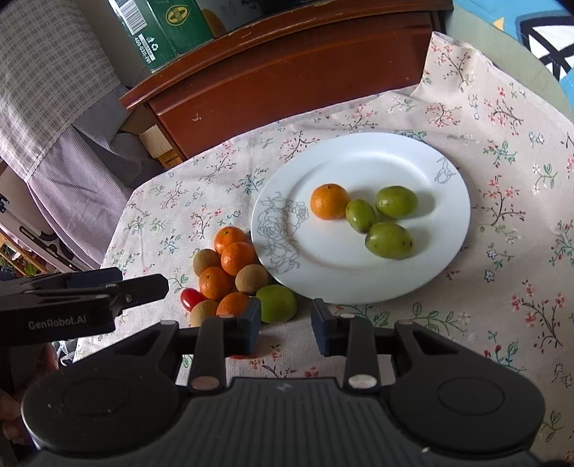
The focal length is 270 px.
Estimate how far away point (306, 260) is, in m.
0.219
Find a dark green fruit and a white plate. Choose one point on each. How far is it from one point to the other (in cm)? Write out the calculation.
Dark green fruit: at (359, 213), depth ≈ 21.0 cm
White plate: at (319, 258), depth ≈ 22.0 cm
Gap across the image ≈ 4.9 cm
Depth gap = 22.0 − 21.0 = 1.0 cm
Distance = √(gap across the image² + depth gap²) = √(4.9² + 1.0²) = 5.0 cm
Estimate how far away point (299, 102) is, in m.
0.347
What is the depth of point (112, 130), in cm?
47.9
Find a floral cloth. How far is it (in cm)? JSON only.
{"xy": [503, 299], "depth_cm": 14.3}
